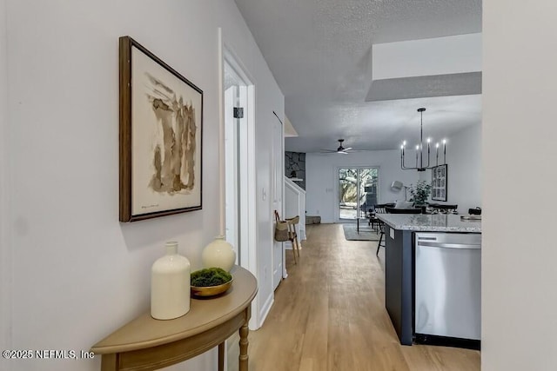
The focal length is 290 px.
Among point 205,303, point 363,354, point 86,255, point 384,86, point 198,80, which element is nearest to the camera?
point 86,255

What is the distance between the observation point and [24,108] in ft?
2.10

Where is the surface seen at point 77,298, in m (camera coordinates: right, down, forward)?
(-0.54, 0.30, 0.78)

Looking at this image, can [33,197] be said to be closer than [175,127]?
Yes

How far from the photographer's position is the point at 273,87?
3.31 metres

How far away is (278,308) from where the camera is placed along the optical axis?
2963 mm

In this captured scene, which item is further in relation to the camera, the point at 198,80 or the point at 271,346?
the point at 271,346

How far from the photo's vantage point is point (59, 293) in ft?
2.38

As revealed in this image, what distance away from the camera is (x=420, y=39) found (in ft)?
8.04

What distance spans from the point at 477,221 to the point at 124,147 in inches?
110

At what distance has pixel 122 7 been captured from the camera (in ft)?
3.11

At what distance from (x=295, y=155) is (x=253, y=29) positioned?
8.09 metres

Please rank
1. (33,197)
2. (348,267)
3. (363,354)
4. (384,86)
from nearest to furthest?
(33,197) → (363,354) → (384,86) → (348,267)

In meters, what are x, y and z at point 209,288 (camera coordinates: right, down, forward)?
(-0.27, 0.40, 1.11)

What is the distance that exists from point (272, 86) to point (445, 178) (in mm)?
6059

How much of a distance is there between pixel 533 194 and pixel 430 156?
8.89 metres

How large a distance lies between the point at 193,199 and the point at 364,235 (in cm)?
686

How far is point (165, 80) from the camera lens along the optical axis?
3.71ft

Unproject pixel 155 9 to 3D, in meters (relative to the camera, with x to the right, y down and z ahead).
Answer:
(-0.48, -0.69, 1.13)

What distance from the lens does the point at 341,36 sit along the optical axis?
237cm

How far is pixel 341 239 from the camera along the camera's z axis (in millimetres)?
6969

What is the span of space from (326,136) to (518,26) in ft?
21.2
